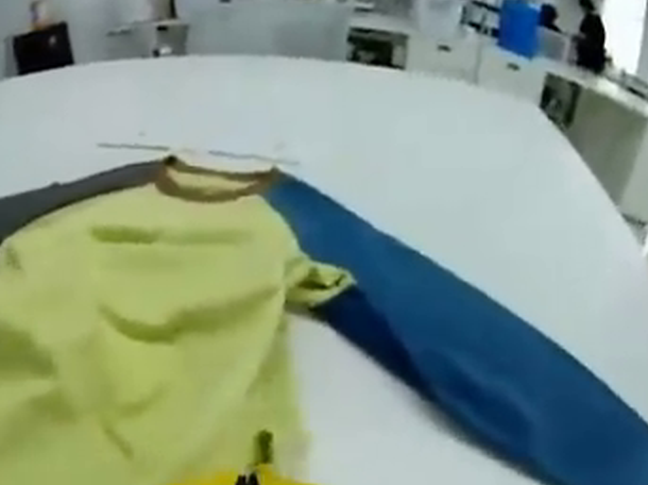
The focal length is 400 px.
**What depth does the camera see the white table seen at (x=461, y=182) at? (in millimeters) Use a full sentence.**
The white table seen at (x=461, y=182) sits 441 mm from the camera.

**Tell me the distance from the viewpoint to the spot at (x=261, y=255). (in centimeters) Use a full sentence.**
The spot at (x=261, y=255) is at a depth of 28.7 cm.

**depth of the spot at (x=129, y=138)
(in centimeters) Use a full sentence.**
The spot at (x=129, y=138) has a depth from the camera of 48.5 cm.

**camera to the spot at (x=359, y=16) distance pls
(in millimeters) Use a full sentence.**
From the viewpoint of this photo, the spot at (x=359, y=16) is 2349 mm away.

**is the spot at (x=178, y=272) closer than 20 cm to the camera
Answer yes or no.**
no

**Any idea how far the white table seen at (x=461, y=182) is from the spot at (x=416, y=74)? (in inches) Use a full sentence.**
The distance of the white table seen at (x=461, y=182) from the spot at (x=416, y=74) is about 19.7 in.

